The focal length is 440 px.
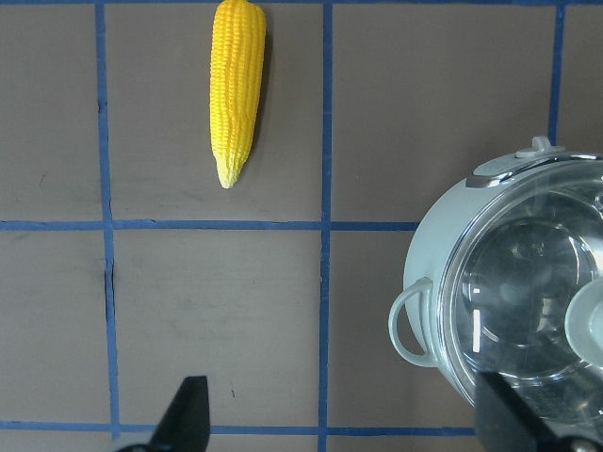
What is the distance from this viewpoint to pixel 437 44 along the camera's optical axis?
1.498 feet

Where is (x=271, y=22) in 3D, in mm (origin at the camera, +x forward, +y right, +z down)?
(459, -36, -214)

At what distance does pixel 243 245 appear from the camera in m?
0.480

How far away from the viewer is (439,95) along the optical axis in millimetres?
462

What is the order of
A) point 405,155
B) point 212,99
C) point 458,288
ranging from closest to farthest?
point 458,288
point 212,99
point 405,155

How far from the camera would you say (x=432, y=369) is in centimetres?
49.2

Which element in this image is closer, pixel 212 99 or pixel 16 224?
pixel 212 99

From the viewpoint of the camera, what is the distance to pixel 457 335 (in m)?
0.358

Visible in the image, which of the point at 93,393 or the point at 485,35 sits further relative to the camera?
the point at 93,393

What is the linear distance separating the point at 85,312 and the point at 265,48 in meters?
0.352

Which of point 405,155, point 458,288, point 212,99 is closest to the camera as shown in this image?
point 458,288

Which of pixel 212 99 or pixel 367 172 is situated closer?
pixel 212 99

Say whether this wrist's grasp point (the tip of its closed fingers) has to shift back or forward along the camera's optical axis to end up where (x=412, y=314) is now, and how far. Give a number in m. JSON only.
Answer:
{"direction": "forward", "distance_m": 0.232}

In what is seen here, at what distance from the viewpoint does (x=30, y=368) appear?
1.626 ft

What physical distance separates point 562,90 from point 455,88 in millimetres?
114

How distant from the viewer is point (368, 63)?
18.10 inches

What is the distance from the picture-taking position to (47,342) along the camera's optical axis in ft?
1.615

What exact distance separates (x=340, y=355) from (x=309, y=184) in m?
0.196

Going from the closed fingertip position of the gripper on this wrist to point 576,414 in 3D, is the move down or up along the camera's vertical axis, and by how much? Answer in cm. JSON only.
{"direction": "down", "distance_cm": 10.5}

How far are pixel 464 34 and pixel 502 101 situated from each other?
3.19 inches

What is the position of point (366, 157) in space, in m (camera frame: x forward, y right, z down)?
(0.469, 0.066, -0.073)

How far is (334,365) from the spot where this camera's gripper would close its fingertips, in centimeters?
34.7

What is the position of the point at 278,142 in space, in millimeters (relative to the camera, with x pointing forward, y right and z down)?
(470, -29, -89)

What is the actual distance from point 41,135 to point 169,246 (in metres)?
0.181

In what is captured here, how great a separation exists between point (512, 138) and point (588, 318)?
200 mm

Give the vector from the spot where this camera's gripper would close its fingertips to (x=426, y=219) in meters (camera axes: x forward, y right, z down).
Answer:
(0.277, 0.109, -0.064)

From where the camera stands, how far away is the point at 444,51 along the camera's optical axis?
0.457 metres
